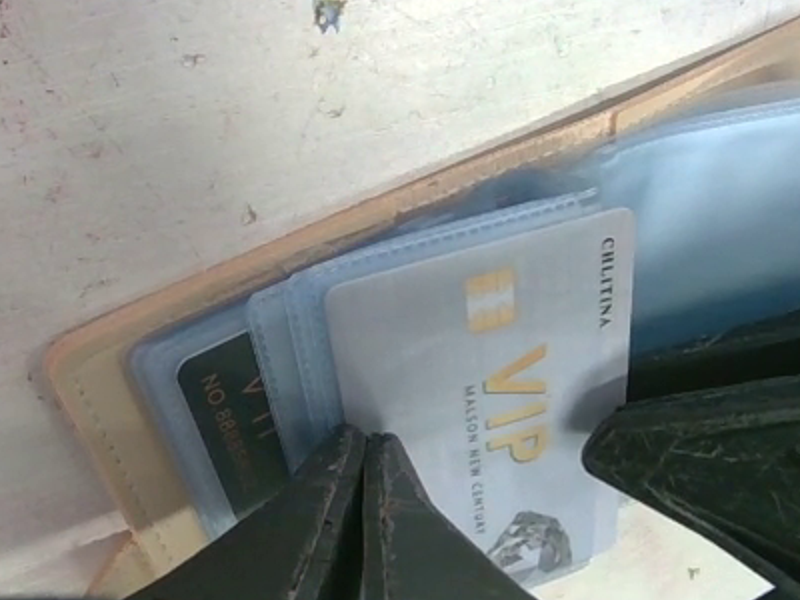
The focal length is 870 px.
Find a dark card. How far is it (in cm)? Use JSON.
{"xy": [219, 377], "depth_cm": 13.4}
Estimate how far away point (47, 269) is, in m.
0.12
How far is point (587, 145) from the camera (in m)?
0.15
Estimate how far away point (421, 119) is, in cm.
13.7
